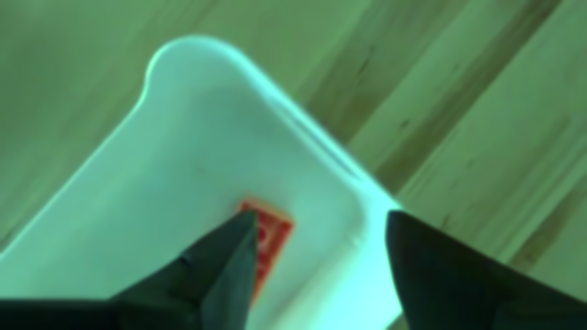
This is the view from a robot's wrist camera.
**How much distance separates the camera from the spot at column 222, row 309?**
6.7cm

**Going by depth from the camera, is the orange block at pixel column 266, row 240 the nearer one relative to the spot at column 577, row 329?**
nope

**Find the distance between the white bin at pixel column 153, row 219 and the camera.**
21.9cm

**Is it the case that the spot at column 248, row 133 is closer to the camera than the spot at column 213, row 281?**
nope

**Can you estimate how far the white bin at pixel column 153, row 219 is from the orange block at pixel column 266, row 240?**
6.9cm

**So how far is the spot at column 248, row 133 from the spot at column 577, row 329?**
18.6cm

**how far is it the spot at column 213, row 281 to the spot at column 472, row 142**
21.0cm

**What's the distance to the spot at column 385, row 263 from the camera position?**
23.4cm

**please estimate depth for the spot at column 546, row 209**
23.9cm

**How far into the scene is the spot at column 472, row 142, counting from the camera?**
22.9cm

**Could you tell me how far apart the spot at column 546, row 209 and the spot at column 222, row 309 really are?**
24.6cm

